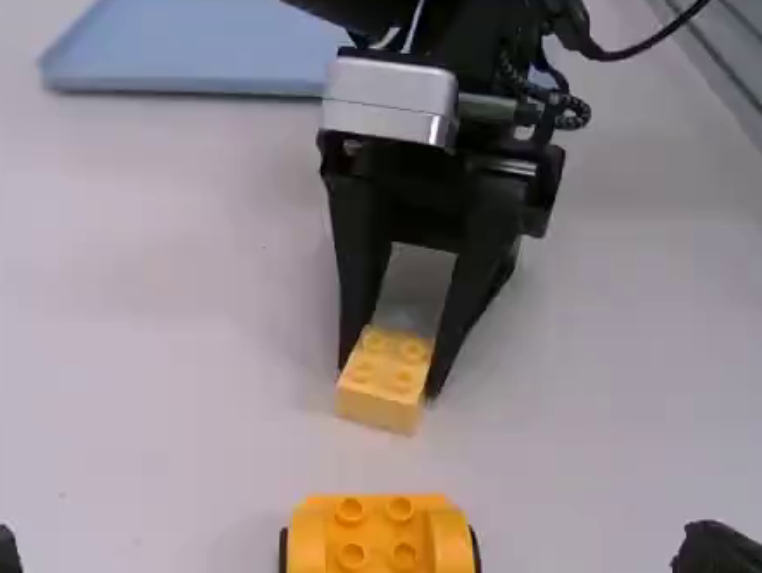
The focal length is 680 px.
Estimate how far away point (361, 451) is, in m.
0.264
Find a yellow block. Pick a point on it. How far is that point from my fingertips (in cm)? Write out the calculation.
Where the fingertips would meet: pixel (352, 561), depth: about 9.5 cm
Yellow block: pixel (381, 380), depth: about 26.7 cm
Ahead = object depth - fingertip depth = 26.7 - 9.5 = 17.2 cm
Right of the fingertips: about 1.2 cm
Down from the fingertips: about -0.9 cm
Total distance = sqrt(ahead^2 + right^2 + down^2) = sqrt(17.2^2 + 1.2^2 + (-0.9)^2) = 17.3 cm
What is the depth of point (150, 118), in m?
0.459
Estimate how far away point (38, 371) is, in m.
0.290
